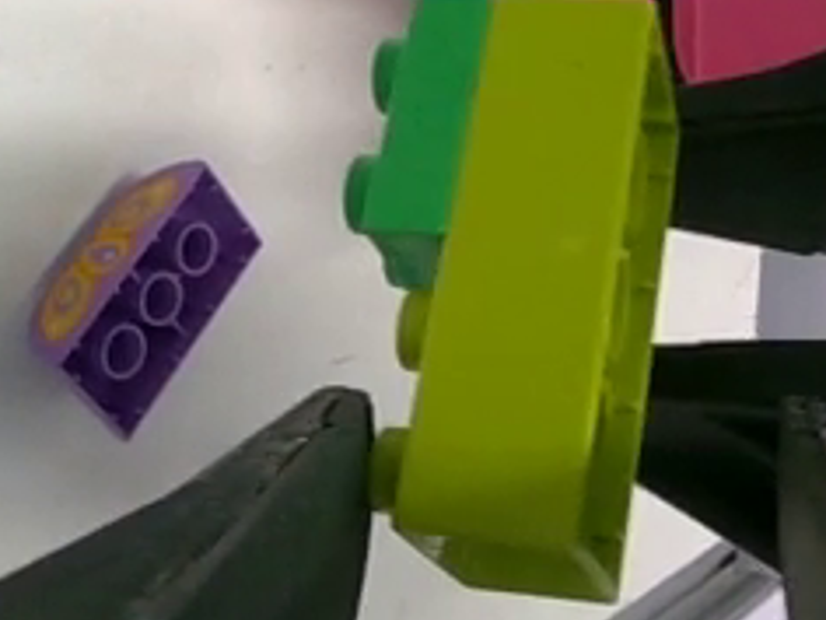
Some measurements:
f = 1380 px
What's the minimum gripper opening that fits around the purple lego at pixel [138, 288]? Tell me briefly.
3.7 centimeters
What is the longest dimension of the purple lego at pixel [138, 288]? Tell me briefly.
6.1 centimeters or so.
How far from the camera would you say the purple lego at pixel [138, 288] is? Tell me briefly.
Estimated at 32.6 centimeters.
